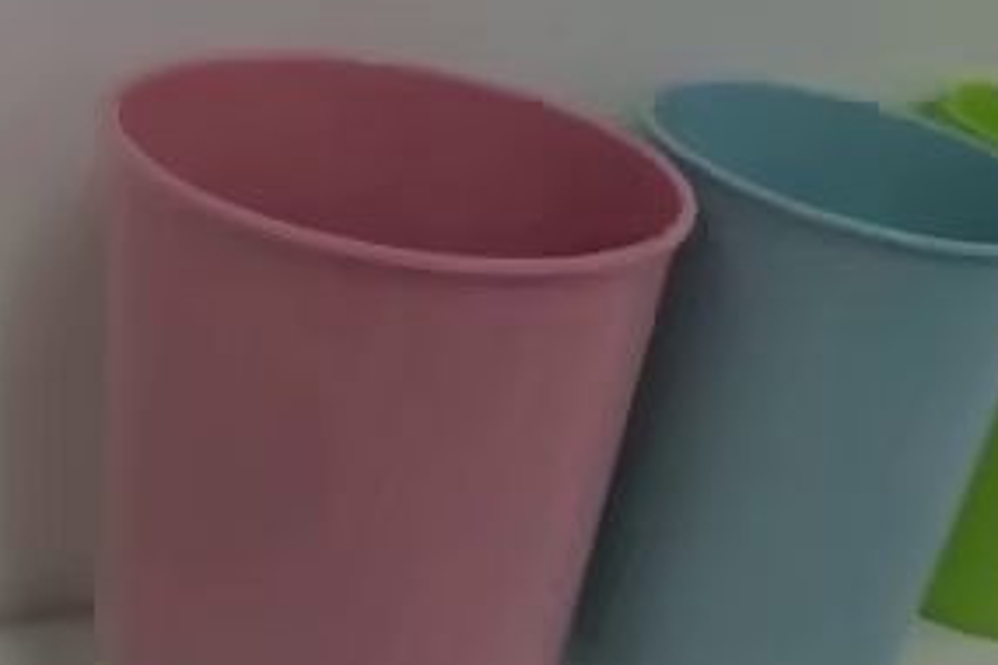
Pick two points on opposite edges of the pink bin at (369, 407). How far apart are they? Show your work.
Actual size ~ 14.0 cm
Edges: (106, 475), (603, 486)
Size in the image = sqrt((603 - 106)**2 + (486 - 475)**2) = 497 px
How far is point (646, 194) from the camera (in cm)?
43.9
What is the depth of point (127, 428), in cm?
37.3
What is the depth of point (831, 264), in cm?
43.4
